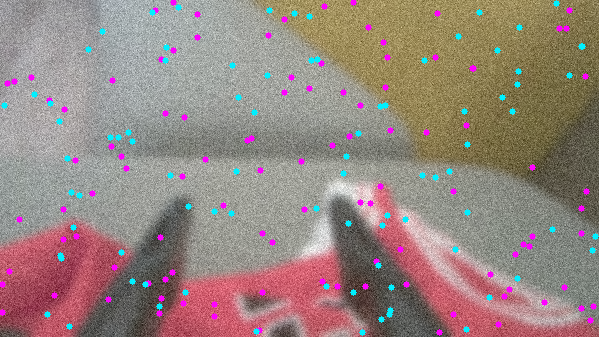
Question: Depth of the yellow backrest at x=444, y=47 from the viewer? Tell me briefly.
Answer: Looks like 74.1 centimetres.

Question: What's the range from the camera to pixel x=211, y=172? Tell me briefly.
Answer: Somewhere near 33.0 centimetres.

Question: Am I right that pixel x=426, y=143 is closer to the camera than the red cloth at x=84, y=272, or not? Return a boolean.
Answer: false

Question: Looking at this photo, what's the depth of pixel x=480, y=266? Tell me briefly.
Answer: About 32.1 centimetres from the camera.

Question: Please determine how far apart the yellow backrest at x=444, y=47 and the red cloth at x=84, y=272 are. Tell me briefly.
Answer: About 76.3 centimetres apart.

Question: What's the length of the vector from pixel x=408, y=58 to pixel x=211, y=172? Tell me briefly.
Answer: Best guess: 62.9 centimetres.

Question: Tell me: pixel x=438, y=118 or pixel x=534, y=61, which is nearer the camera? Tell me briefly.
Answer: Pixel x=534, y=61 is closest.

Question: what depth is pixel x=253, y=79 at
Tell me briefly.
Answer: 60.6 centimetres from the camera.

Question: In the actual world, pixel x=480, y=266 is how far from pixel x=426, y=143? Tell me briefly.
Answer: They're about 47.6 centimetres apart.

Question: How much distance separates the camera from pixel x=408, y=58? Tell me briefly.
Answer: Roughly 81.3 centimetres from the viewpoint.

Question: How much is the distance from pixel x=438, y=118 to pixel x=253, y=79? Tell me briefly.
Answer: My estimate is 38.5 centimetres.

